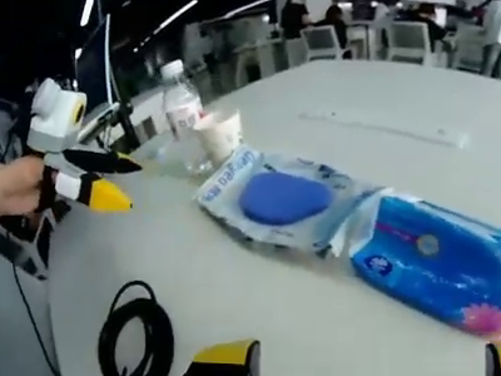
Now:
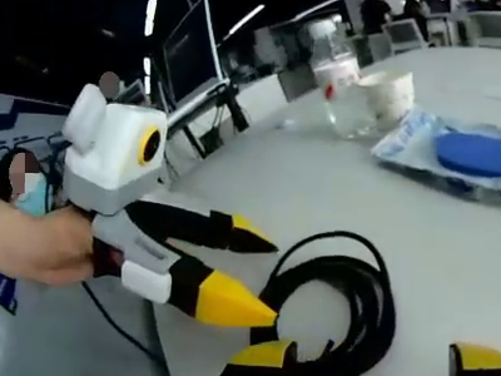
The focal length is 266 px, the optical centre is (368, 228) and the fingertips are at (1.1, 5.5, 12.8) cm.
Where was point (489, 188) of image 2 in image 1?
[261, 240]
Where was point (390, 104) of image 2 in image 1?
[215, 147]
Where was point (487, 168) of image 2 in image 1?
[274, 216]
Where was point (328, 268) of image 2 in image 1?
[137, 307]
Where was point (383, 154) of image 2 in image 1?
[203, 198]
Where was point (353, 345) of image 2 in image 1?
[142, 368]
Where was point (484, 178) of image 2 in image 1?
[266, 227]
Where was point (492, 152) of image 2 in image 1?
[290, 195]
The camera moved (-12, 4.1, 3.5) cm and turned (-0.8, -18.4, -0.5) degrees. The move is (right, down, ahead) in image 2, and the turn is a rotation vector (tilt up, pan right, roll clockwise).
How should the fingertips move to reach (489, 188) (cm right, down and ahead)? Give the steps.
Match in image 1: (261, 240)
Lens distortion: too large to triangulate
Estimated depth ≈ 20.2 cm
Right of the camera ≈ 9.9 cm
Down from the camera ≈ -3.3 cm
Offset = (right, down, depth) - fingertips = (9.9, -3.3, 20.2) - (1.1, 5.5, 12.8) = (8.8, -8.8, 7.4) cm
Between the fingers? no
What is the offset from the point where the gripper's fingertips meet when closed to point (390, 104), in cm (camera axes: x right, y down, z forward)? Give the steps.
Match in image 1: (215, 147)
Lens distortion: too large to triangulate
Estimated depth ≈ 29.4 cm
Right of the camera ≈ 2.6 cm
Down from the camera ≈ -14.9 cm
Offset = (right, down, depth) - fingertips = (2.6, -14.9, 29.4) - (1.1, 5.5, 12.8) = (1.5, -20.4, 16.6) cm
Between the fingers? no
